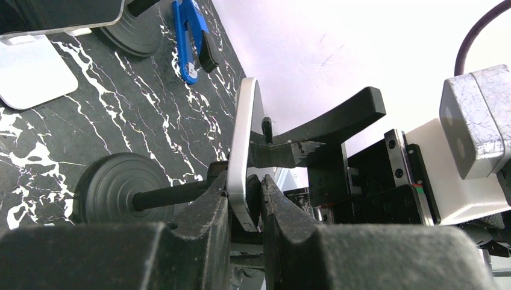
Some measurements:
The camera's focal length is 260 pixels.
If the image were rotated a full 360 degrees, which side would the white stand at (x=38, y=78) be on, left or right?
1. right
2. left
2
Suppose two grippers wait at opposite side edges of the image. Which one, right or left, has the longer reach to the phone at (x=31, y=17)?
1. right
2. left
1
